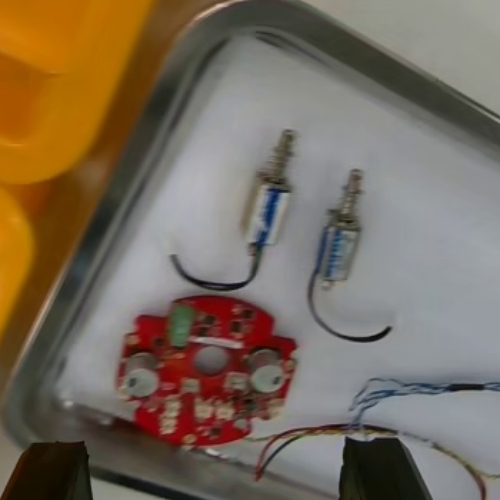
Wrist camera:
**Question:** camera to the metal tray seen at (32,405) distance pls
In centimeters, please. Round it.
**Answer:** Around 28 centimeters.

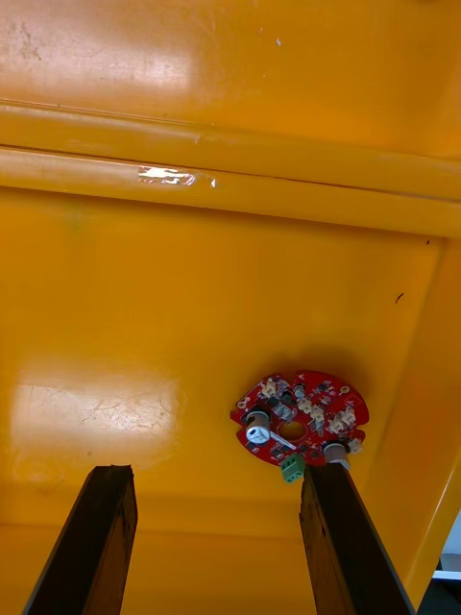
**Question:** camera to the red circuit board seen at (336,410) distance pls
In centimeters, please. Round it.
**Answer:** Around 25 centimeters.

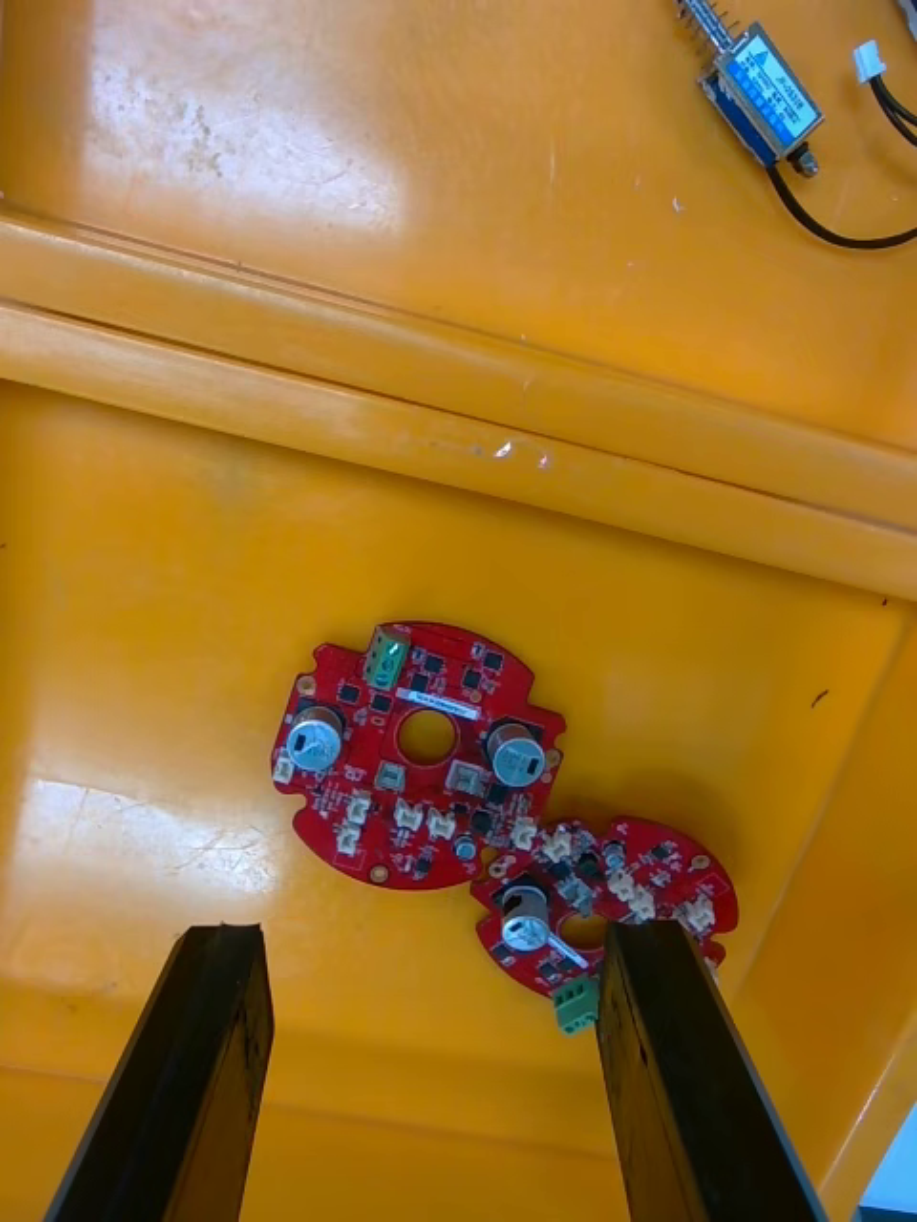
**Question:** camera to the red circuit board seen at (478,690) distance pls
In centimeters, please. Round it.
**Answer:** Around 24 centimeters.

